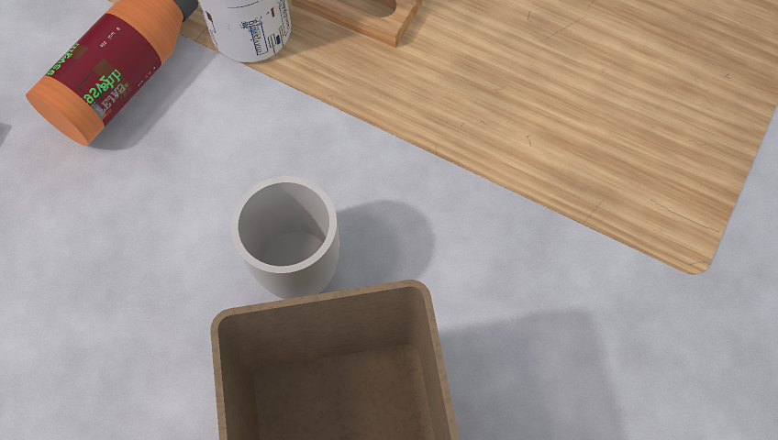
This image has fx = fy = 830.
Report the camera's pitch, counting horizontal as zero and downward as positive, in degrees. 66 degrees
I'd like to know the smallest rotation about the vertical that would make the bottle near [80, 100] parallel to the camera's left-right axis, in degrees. 56 degrees
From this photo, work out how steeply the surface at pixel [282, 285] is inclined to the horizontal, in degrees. 88 degrees
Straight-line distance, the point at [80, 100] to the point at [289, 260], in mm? 154mm
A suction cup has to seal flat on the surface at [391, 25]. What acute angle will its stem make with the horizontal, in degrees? 90 degrees
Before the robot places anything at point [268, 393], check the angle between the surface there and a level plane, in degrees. 0 degrees
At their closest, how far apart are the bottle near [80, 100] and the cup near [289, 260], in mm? 119mm
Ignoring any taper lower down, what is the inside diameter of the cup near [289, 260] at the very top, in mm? 48mm
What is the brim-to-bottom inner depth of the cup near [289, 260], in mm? 57mm
